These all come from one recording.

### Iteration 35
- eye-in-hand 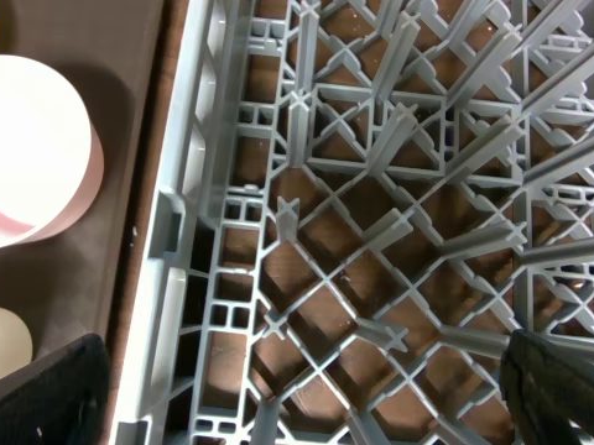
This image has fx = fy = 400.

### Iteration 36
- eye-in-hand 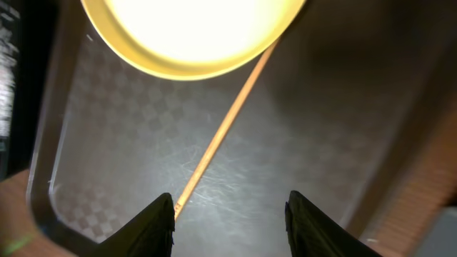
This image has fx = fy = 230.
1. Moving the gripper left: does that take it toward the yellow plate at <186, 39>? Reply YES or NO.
YES.
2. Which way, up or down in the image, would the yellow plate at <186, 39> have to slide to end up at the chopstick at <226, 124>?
Down.
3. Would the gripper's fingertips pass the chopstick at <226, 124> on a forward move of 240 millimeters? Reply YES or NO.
YES.
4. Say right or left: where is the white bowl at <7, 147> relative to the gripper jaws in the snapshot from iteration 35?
Left.
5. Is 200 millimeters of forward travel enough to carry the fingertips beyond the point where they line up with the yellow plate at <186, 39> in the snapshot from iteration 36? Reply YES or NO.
YES.
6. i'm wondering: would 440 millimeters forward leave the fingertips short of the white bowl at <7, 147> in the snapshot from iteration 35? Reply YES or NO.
NO.
